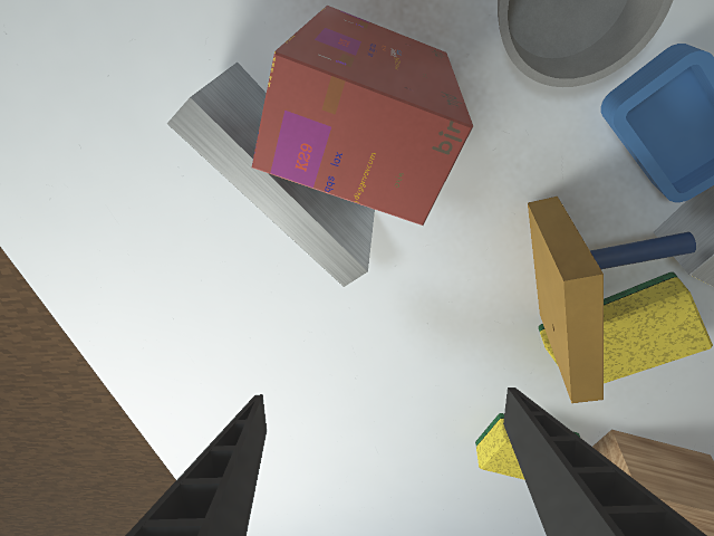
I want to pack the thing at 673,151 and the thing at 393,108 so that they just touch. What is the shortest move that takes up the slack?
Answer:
4.1 inches
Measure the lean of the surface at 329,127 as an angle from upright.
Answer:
90 degrees
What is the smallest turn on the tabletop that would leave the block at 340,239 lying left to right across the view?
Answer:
49 degrees
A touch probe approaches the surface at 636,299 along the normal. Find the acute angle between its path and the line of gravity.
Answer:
88 degrees
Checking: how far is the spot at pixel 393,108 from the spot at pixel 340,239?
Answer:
4.6 inches
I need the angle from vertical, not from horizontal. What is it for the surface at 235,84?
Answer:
0 degrees
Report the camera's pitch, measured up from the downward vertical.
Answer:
37 degrees
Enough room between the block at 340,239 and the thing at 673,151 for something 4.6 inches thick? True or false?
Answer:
true
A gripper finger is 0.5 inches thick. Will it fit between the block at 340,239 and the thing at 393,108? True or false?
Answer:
true
